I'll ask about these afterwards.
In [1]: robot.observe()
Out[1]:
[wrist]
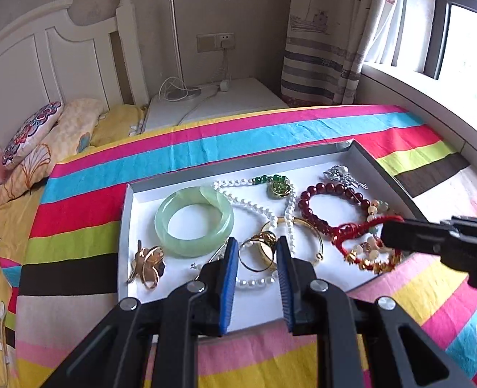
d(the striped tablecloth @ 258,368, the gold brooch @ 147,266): 4.8 in
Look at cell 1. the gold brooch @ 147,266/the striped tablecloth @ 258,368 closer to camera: The striped tablecloth
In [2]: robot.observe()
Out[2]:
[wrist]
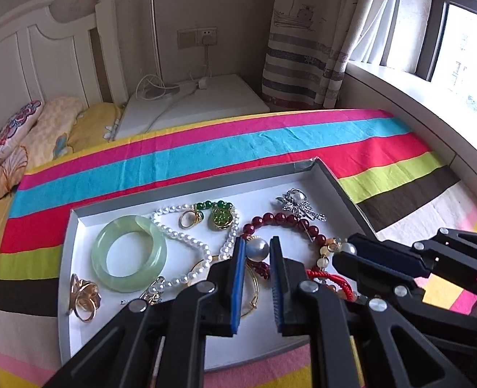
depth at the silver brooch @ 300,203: 8.6 in
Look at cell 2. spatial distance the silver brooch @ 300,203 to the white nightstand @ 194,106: 24.7 in
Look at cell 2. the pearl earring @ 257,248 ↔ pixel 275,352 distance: 2.9 in
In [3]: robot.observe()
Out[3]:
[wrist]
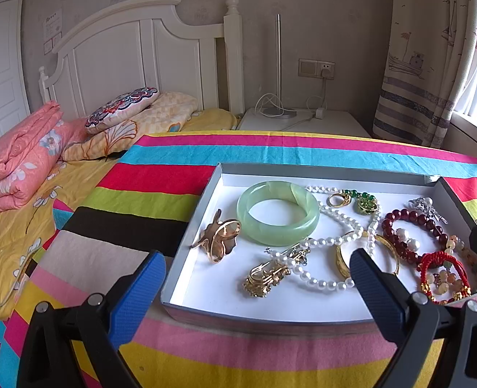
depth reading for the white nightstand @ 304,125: 31.5 in
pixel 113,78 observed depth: 39.3 in
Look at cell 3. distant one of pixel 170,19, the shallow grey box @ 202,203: Pixel 170,19
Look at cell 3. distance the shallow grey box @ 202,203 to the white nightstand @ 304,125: 28.1 in
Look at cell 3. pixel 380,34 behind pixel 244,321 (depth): 22.7 in
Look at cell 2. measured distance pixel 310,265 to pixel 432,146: 15.8 in
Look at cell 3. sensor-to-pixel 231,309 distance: 5.7 in
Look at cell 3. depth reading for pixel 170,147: 14.7 in
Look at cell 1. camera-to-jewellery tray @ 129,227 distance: 8.0 in
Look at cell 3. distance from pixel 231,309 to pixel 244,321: 1.4 in
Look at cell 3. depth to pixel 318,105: 38.3 in
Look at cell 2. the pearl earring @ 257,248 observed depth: 4.8 in
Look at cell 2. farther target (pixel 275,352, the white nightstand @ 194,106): The white nightstand @ 194,106
